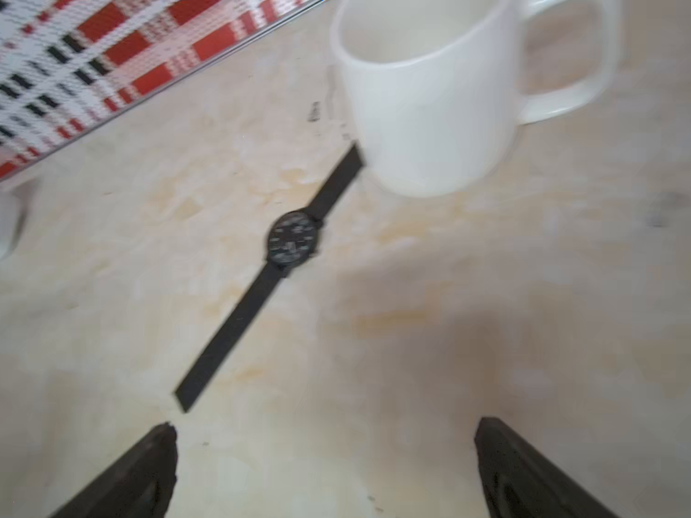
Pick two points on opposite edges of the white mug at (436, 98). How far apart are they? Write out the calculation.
Real size ≈ 12.7 cm
Opposite edges: (350, 98), (593, 98)
Size in the image = 593 - 350 = 243 px
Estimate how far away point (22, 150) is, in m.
0.539
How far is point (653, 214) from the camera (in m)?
0.148
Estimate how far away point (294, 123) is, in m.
0.276
